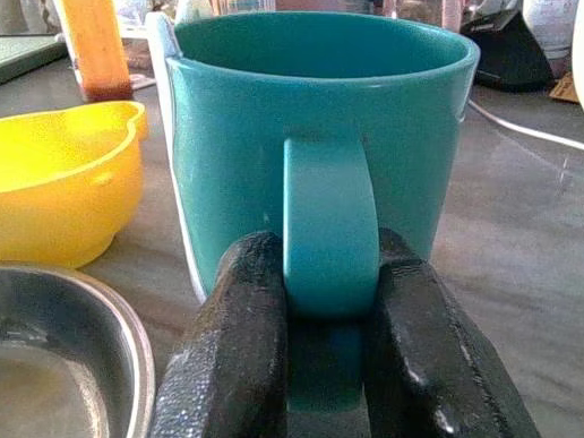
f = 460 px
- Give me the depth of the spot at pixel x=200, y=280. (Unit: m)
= 0.125
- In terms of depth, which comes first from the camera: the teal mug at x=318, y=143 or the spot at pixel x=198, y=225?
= teal mug at x=318, y=143
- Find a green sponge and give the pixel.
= not in the image
